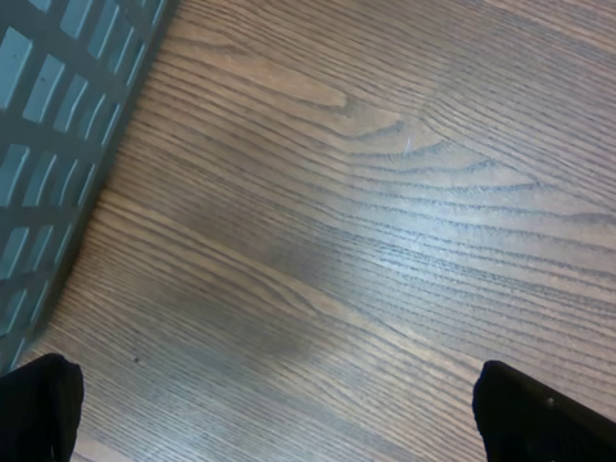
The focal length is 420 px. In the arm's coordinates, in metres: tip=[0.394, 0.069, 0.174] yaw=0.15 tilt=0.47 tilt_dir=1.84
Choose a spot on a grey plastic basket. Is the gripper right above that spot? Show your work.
Grey plastic basket: at (3, 78)
Where the gripper would land: (287, 285)
Offset right in the image: about -0.092 m
Offset up in the image: about 0.085 m
Image right, in the arm's axes = (cos(yaw), sin(yaw)) = (cos(0.15), sin(0.15)) = (0.989, 0.149)
Image up, in the arm's axes = (-sin(yaw), cos(yaw)) = (-0.149, 0.989)
Move = offset right * image right + offset up * image up = -0.092 * (0.989, 0.149) + 0.085 * (-0.149, 0.989) = (-0.104, 0.070) m
Target = tip + move = (0.394, 0.069) + (-0.104, 0.070) = (0.290, 0.139) m
Length of the move = sqrt((-0.104)^2 + 0.070^2) = 0.125 m
Lined up (within 0.02 m)? 0.125 >= 0.02, so no
